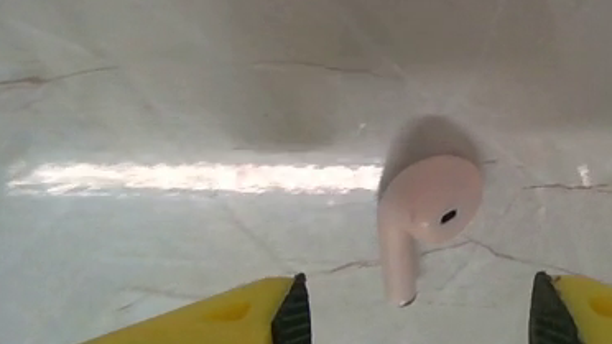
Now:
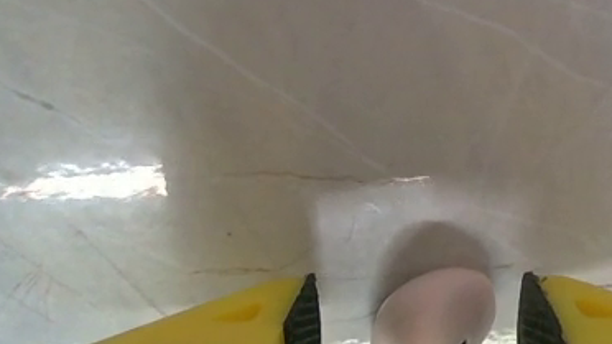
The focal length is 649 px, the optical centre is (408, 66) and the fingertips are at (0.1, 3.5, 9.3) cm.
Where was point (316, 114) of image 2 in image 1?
[344, 15]
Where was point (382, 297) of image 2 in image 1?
[387, 181]
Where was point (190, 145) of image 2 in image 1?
[242, 35]
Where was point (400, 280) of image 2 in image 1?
[403, 165]
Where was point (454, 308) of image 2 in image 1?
[448, 192]
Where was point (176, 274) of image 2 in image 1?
[220, 149]
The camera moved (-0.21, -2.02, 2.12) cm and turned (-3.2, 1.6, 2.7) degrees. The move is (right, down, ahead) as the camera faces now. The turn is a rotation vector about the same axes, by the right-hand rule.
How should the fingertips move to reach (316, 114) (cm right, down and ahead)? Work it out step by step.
Same point in image 1: (344, 15)
Lens distortion: small
With the camera's turn undone = (344, 15) rotated by (3.2, -1.6, -2.7) degrees = (322, -18)
Shift in y = -18 - 114 = -132 px
Pixels from centre = -18 - 66 = -84 px
Depth = (focal length × move down - pixels from centre × move ahead) / shift = (649 × (-2.02) - (-84) × 2.12) / (-132) = (-1310.98 - (-178.08)) / (-132) = -1132.9 / (-132) = 8.6 cm
Right of the camera = (x - centre x) × depth / focal length = (316 - 408) × 8.6 / 649 = -1.2 cm
Down from the camera = (y - centre y) × depth / focal length = (114 - 66) × 8.6 / 649 = 0.6 cm
Offset = (right, down, depth) - fingertips = (-1.2, 0.6, 8.6) - (0.1, 3.5, 9.3) = (-1.3, -2.9, -0.7) cm
If I closed now, would that point be between the fingertips? no
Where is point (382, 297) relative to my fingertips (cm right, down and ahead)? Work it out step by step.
Same point in image 1: (387, 181)
Lens distortion: small
With the camera's turn undone = (387, 181) rotated by (3.2, -1.6, -2.7) degrees = (374, 145)
Shift in y = 145 - 297 = -152 px
Pixels from centre = 145 - 66 = 79 px
Depth = (focal length × move down - pixels from centre × move ahead) / shift = (649 × (-2.02) - 79 × 2.12) / (-152) = (-1310.98 - 167.48) / (-152) = -1478.46 / (-152) = 9.7 cm
Right of the camera = (x - centre x) × depth / focal length = (382 - 408) × 9.7 / 649 = -0.4 cm
Down from the camera = (y - centre y) × depth / focal length = (297 - 66) × 9.7 / 649 = 3.5 cm
Offset = (right, down, depth) - fingertips = (-0.4, 3.5, 9.7) - (0.1, 3.5, 9.3) = (-0.5, 0.0, 0.4) cm
If I closed now, would that point be between the fingertips? yes
